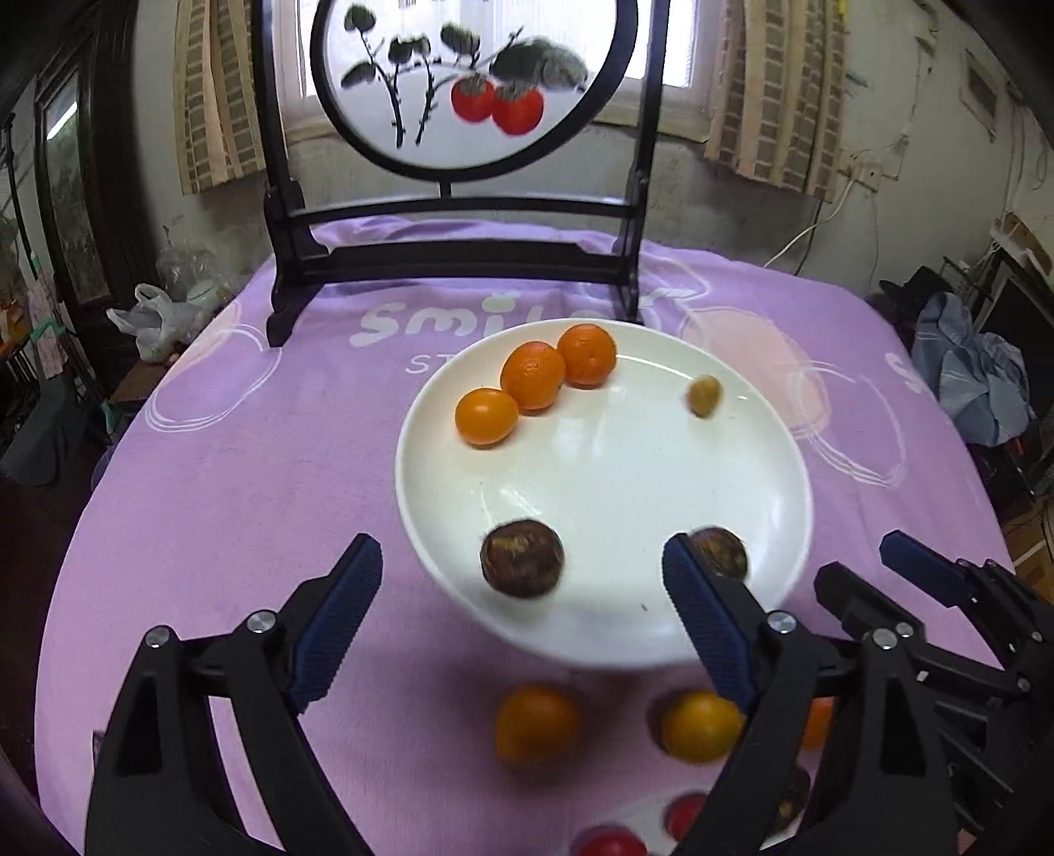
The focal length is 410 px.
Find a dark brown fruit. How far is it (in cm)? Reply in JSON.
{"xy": [521, 557], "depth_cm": 18.4}
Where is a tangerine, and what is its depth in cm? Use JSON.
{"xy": [532, 373], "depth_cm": 25.4}
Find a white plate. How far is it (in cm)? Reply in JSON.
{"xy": [616, 467], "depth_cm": 25.3}
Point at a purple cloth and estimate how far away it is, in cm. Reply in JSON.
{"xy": [257, 459], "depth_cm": 24.5}
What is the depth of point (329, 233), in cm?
45.8
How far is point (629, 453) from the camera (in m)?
0.261
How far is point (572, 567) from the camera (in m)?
0.206
